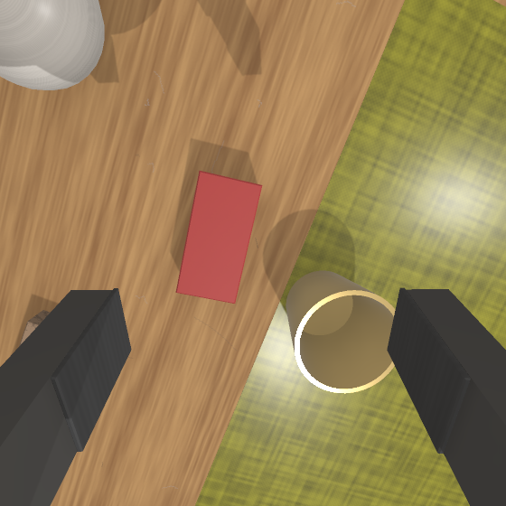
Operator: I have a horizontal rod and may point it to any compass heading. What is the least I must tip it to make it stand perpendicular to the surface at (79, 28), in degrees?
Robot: 27 degrees.
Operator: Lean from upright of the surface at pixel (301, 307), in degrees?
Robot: 5 degrees.
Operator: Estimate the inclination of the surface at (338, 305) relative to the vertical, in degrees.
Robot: 90 degrees.
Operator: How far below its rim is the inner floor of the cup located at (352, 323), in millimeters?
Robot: 57 mm.
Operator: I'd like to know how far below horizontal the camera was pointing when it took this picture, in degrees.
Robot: 77 degrees.
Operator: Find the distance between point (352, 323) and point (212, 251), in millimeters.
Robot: 115 mm.
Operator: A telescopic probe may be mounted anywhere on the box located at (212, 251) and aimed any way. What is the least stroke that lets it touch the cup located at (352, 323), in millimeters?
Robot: 36 mm.
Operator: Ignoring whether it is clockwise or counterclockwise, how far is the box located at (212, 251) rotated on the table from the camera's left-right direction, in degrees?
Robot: 77 degrees.
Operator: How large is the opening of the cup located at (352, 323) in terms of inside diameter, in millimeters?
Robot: 57 mm.
